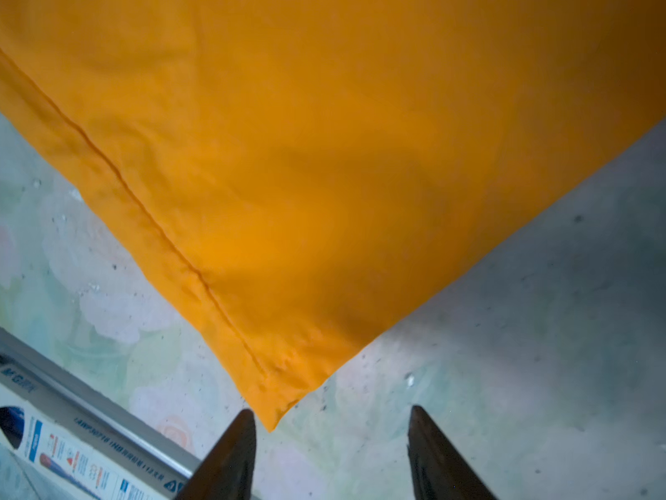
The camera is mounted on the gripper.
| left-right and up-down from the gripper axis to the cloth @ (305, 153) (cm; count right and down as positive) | [-0.8, -6.9] |
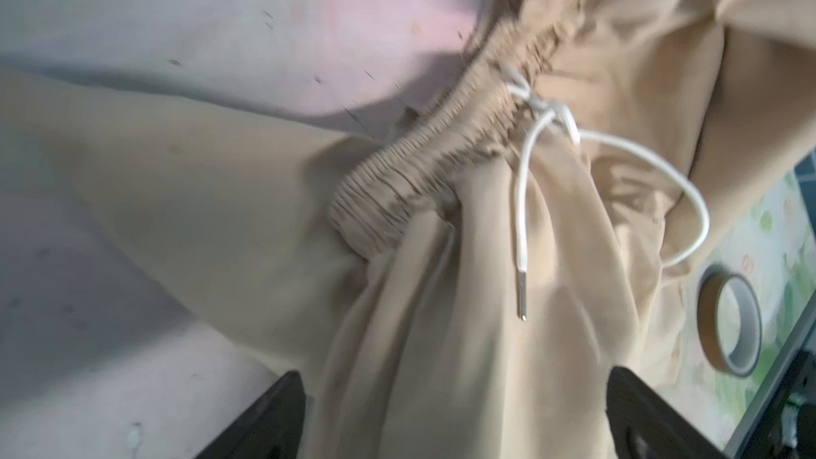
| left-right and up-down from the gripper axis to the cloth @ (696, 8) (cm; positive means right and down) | [+12.9, -8.8] |
